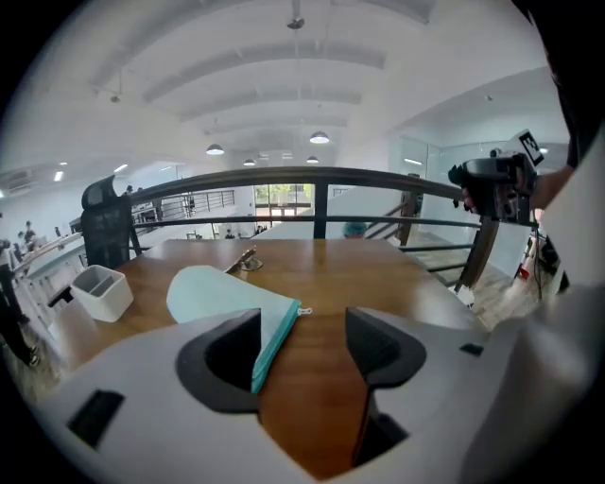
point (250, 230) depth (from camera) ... 762.6 centimeters
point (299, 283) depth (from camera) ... 30.4 centimeters
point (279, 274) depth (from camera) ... 33.5 centimeters
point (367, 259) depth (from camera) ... 39.8 centimeters
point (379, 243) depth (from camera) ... 50.7 centimeters
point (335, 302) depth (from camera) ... 24.6 centimeters
